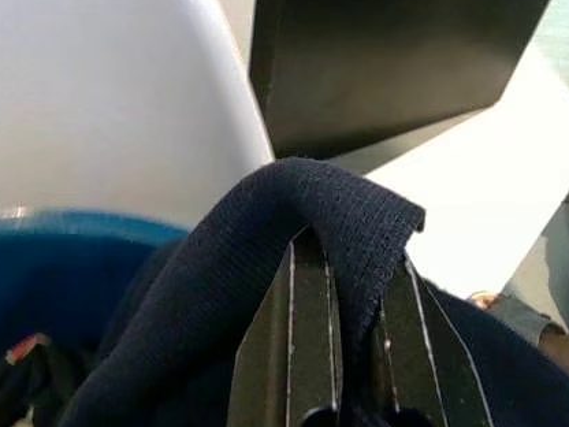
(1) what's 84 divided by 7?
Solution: 84 divided by 7 is 12.
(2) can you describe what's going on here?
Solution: a dark gripper is holding up a piece of navy fabric near a blue container with more dark fabric in it. behind it there's a bright white surface with a large dark boxy object. part of a person shows at the right edge.
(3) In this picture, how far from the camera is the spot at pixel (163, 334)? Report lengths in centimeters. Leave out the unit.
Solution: 10.6
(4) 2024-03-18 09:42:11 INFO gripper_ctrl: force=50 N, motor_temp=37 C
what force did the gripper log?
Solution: 50 N
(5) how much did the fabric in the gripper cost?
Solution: i can't tell what it cost from a photo.
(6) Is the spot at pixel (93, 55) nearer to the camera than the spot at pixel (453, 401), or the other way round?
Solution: spot at pixel (453, 401)
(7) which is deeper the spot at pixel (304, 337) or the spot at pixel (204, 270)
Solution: spot at pixel (204, 270)
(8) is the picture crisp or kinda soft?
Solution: kinda soft and a bit blurry
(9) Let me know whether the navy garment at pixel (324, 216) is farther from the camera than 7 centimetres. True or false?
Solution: True
